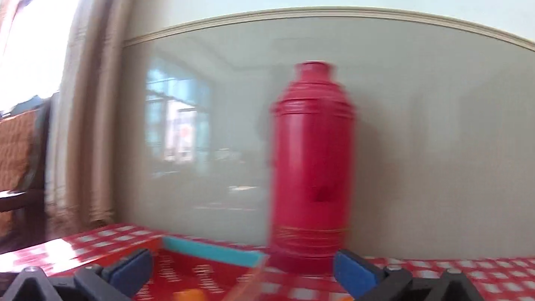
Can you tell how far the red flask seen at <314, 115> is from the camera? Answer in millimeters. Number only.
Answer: 413
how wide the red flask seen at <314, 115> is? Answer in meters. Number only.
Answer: 0.135
